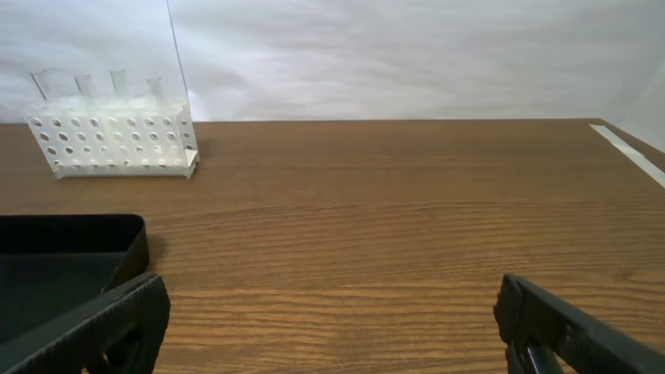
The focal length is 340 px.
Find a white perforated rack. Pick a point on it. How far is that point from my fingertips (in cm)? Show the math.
Where the fingertips would meet: at (334, 291), depth ≈ 9.8 cm
White perforated rack: at (111, 138), depth ≈ 41.9 cm
Ahead = object depth - fingertip depth = 41.9 - 9.8 = 32.1 cm
Right of the fingertips ≈ -27.6 cm
Down from the fingertips ≈ -9.3 cm
Total distance = √(ahead² + right² + down²) = √(32.1² + (-27.6)² + (-9.3)²) = 43.3 cm
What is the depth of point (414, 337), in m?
0.27
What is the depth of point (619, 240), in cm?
37.2
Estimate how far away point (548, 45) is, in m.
0.58
